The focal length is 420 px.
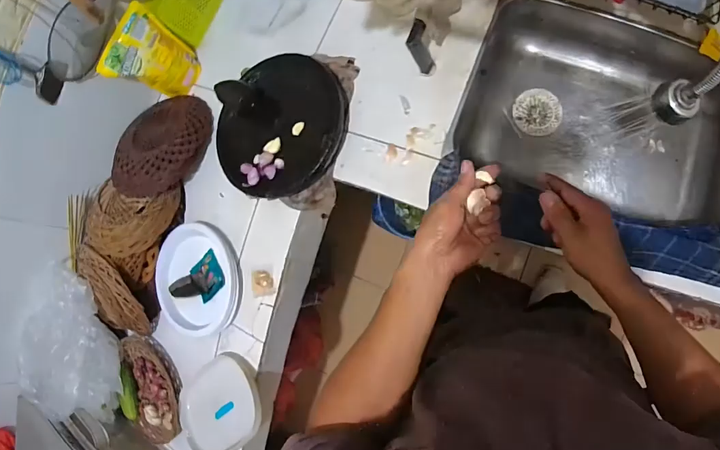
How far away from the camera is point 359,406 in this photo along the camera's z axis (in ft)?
1.313

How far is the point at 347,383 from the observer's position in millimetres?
423

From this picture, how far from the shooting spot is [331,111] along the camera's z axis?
661 mm

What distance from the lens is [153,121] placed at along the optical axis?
763 mm

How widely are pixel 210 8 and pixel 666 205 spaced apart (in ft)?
3.329

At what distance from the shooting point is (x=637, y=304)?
32.2cm

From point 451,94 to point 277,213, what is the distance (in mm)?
357

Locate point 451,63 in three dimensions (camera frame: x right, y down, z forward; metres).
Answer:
(0.143, -0.261, 0.630)

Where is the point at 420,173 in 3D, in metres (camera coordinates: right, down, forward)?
(0.092, -0.078, 0.631)

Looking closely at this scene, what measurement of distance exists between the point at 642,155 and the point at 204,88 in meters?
0.874

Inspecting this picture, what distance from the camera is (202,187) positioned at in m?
0.794

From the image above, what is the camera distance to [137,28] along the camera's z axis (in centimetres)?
66.7

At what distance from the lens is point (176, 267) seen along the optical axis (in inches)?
30.41

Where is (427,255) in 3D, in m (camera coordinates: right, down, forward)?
(0.071, 0.032, 0.437)

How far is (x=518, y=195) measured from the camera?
0.552 metres

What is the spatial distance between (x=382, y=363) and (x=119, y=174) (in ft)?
2.097

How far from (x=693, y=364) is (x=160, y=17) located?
1.009 meters
